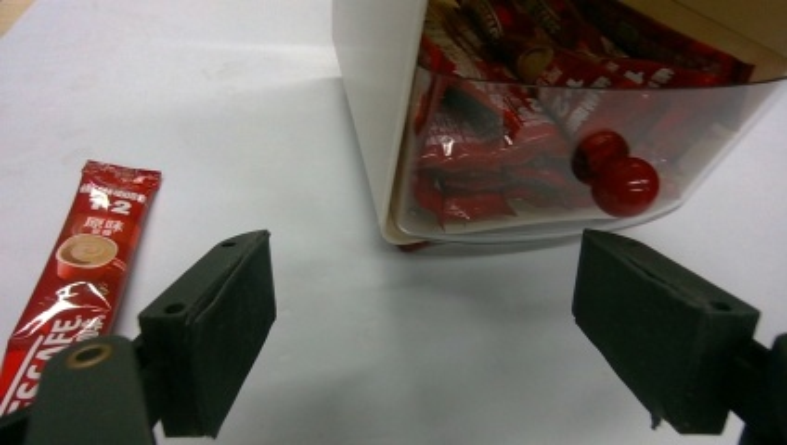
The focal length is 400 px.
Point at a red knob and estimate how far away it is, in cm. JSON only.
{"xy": [624, 186], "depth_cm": 11.1}
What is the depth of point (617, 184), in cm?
11.2
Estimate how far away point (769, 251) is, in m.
0.19
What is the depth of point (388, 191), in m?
0.13
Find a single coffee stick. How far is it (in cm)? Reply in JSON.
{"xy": [78, 269], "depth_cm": 12.5}
